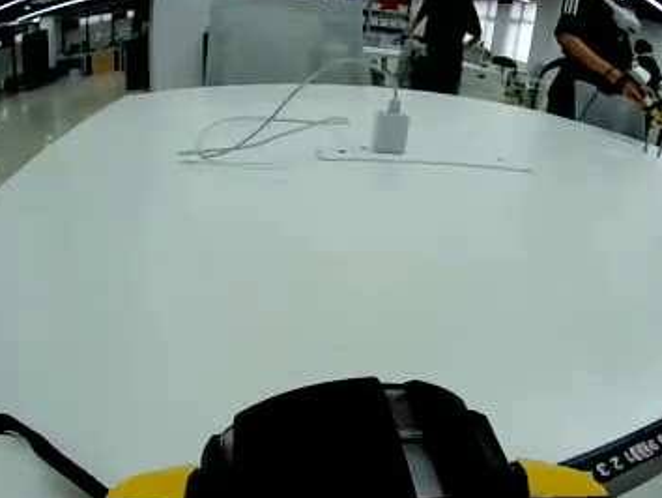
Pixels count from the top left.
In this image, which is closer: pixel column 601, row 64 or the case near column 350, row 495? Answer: the case near column 350, row 495
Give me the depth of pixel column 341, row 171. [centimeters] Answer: around 44.1 cm
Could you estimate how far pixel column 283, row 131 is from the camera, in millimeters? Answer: around 571 mm
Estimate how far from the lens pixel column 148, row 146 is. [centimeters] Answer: around 50.6 cm
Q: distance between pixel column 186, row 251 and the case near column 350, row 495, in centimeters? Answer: around 25.1 cm
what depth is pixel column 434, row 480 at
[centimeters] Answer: around 6.9 cm
